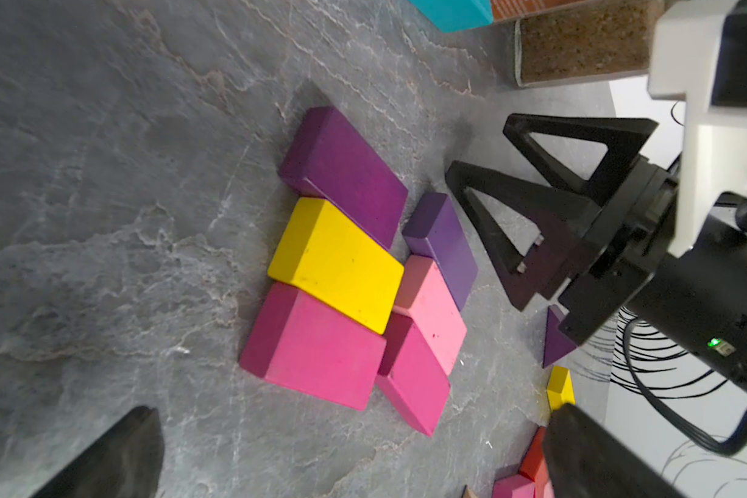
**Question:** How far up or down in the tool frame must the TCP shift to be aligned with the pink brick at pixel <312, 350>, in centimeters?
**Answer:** 2.4 centimeters down.

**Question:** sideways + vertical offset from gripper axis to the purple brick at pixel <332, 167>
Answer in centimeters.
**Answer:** 0.6 centimeters left; 2.8 centimeters up.

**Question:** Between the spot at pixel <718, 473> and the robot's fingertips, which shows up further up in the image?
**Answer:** The robot's fingertips.

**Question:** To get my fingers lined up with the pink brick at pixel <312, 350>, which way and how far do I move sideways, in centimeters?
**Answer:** 1.3 centimeters left.

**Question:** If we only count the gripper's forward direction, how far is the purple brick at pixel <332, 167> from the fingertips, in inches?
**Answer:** 2.9 inches.

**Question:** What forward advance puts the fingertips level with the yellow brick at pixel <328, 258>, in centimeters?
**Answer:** 5.9 centimeters.

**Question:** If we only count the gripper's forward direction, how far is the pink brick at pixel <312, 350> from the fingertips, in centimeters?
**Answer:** 4.2 centimeters.

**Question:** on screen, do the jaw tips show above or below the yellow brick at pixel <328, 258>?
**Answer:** Below.

